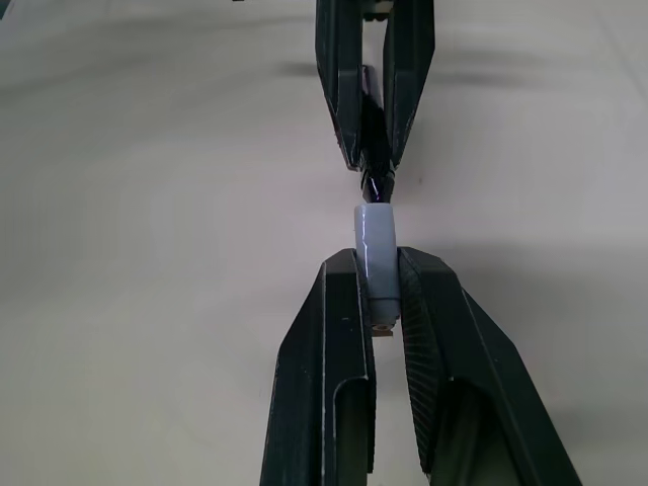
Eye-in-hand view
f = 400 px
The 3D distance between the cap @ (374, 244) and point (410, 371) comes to 3.0 centimeters.
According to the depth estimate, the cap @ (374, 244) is 9.4 centimeters from the camera.
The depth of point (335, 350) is 6.3 centimeters.
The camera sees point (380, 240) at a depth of 9.5 centimeters.
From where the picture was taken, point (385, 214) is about 9.9 centimeters away.
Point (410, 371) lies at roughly 7.8 centimeters from the camera.
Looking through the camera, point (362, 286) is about 8.4 centimeters away.
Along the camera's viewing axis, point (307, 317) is 7.2 centimeters out.
